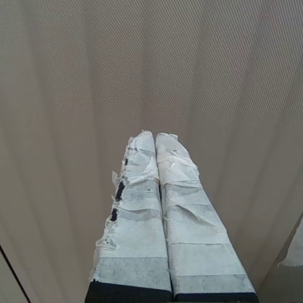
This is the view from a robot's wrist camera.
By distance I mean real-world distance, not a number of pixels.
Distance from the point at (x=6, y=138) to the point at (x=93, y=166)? 9.0 cm
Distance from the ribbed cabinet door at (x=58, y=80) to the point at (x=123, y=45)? 6.2 cm
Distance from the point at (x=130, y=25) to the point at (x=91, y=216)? 23.1 cm
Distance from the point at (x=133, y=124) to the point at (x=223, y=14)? 11.9 cm
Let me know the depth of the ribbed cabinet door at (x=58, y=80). 27.0 cm
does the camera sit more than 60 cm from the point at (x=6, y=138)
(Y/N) N
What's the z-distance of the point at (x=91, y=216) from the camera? 38.9 cm
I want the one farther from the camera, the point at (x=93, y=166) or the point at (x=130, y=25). the point at (x=93, y=166)
